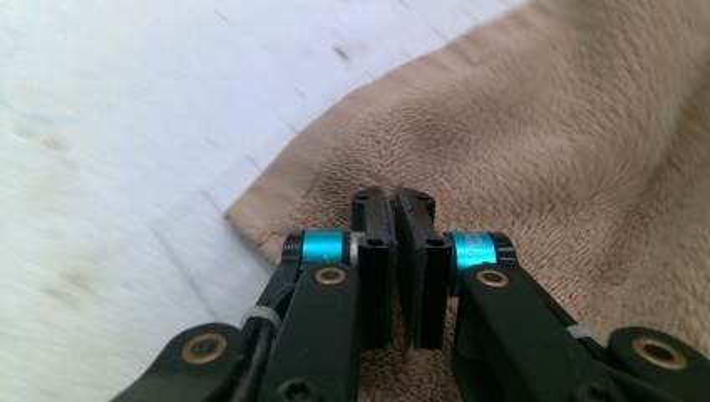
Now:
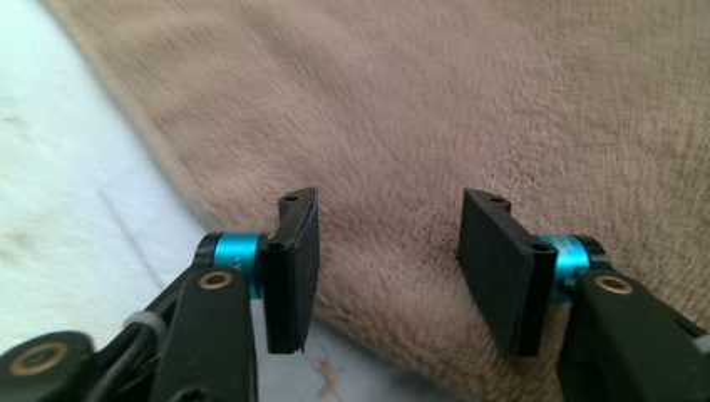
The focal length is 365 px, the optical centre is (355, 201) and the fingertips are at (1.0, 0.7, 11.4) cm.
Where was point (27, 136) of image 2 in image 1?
[70, 163]
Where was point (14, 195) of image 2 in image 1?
[64, 229]
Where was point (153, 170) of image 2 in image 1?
[206, 203]
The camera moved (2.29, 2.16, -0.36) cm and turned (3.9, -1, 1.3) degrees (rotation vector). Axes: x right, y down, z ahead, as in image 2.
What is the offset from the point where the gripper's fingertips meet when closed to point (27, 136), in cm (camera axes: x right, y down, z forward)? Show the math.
In image 1: (70, 163)
Lens distortion: small
With the camera's turn undone = (70, 163) rotated by (-3.9, 1, -1.3) degrees = (81, 195)
Parallax in y = 195 - 136 = 59 px
Pixels from centre = 195 - 201 = -6 px
Depth = (focal length * move down - pixels from centre * move ahead) / parallax = (365 * 2.16 - (-6) * (-0.36)) / 59 = (788.4 - 2.16) / 59 = 786.24 / 59 = 13.3 cm
Right of the camera ≈ -12.1 cm
Down from the camera ≈ -2.4 cm
Offset = (right, down, depth) - fingertips = (-12.1, -2.4, 13.3) - (1.0, 0.7, 11.4) = (-13.1, -3.1, 1.9) cm
Between the fingers? no
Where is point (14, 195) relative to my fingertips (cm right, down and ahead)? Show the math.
In image 1: (64, 229)
Lens distortion: small
With the camera's turn undone = (64, 229) rotated by (-3.9, 1, -1.3) degrees = (73, 260)
Parallax in y = 260 - 195 = 65 px
Pixels from centre = 260 - 201 = 59 px
Depth = (focal length * move down - pixels from centre * move ahead) / parallax = (365 * 2.16 - 59 * (-0.36)) / 65 = (788.4 - (-21.24)) / 65 = 809.64 / 65 = 12.5 cm
Right of the camera = (x - centre x) * depth / focal length = (14 - 355) * 12.5 / 365 = -11.7 cm
Down from the camera = (y - centre y) * depth / focal length = (195 - 201) * 12.5 / 365 = -0.2 cm
Offset = (right, down, depth) - fingertips = (-11.7, -0.2, 12.5) - (1.0, 0.7, 11.4) = (-12.7, -0.9, 1.1) cm
Between the fingers? no
